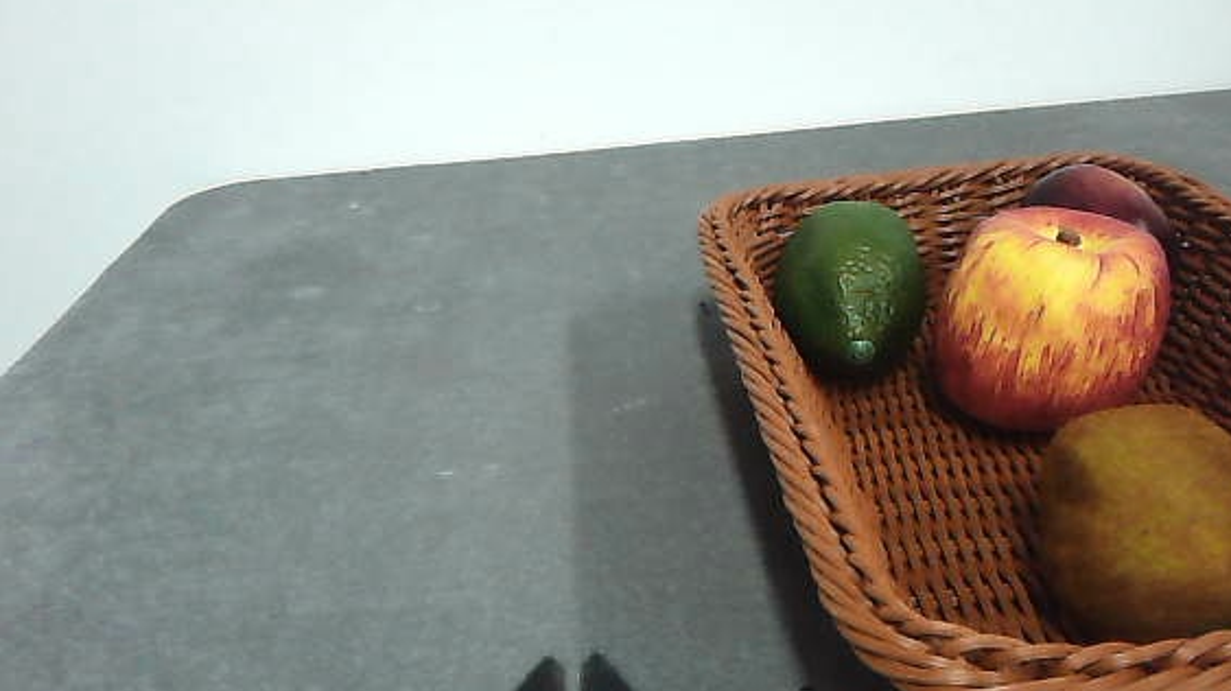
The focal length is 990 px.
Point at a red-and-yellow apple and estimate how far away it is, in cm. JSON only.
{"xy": [1054, 298], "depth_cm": 30.3}
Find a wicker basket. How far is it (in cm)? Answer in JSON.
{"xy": [910, 499], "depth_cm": 31.9}
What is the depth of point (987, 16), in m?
0.666
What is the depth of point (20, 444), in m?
0.418
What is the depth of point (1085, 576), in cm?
25.1
